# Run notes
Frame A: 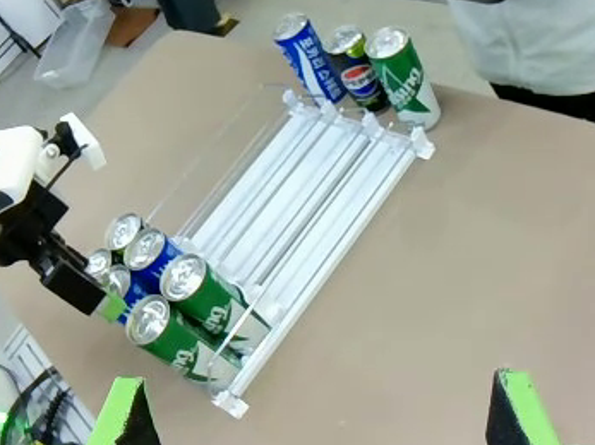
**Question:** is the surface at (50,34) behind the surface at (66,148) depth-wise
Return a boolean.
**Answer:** true

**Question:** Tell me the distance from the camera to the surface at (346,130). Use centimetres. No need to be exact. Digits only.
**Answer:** 79

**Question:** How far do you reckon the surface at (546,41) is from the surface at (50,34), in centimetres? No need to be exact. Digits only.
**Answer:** 383

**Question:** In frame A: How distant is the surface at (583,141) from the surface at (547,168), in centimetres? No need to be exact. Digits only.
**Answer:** 5

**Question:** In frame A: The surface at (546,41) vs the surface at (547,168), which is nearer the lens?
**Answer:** surface at (547,168)

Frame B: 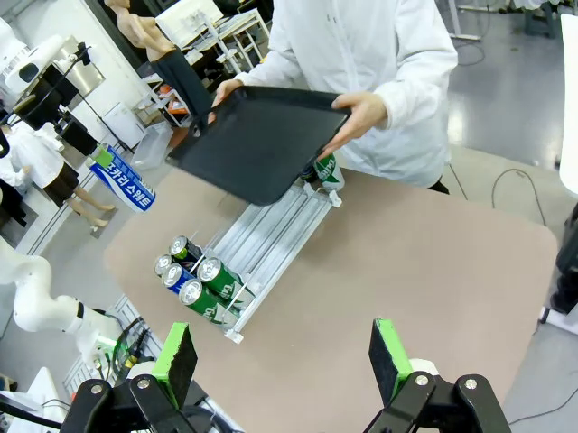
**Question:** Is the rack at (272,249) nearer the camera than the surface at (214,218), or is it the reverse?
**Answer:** rack at (272,249)

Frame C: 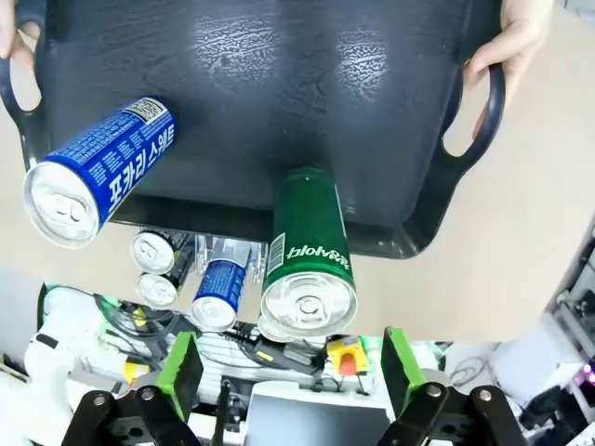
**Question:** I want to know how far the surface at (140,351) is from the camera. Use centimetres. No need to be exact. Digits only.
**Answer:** 78

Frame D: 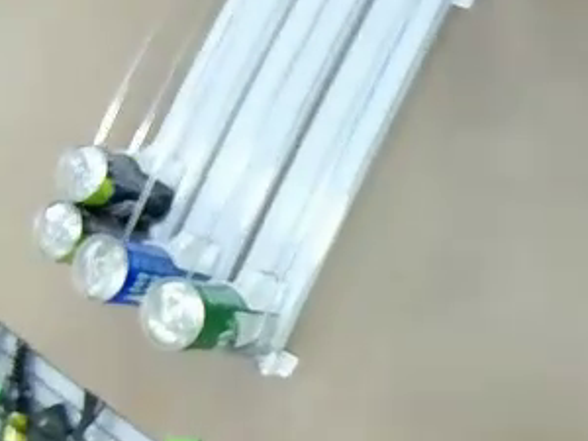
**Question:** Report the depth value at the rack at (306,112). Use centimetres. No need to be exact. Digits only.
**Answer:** 64

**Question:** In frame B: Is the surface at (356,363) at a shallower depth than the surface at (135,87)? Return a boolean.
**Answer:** true

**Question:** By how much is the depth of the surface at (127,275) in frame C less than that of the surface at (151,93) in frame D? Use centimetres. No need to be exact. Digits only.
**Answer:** 21

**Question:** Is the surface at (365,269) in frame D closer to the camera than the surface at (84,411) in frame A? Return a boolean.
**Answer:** true

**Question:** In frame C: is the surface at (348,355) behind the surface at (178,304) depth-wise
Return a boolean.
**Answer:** true

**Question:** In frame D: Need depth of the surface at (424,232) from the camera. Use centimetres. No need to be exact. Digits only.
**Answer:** 58

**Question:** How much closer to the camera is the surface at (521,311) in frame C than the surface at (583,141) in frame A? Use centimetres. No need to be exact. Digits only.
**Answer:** 9

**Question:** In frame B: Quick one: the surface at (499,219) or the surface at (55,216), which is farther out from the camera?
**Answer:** surface at (55,216)

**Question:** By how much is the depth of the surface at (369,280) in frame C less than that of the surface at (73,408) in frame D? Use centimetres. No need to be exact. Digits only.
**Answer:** 38

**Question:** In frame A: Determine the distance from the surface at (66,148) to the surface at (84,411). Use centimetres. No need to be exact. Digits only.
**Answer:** 56

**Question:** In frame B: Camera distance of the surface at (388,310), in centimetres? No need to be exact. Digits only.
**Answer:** 54

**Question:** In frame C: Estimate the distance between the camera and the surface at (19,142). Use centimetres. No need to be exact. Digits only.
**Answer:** 40

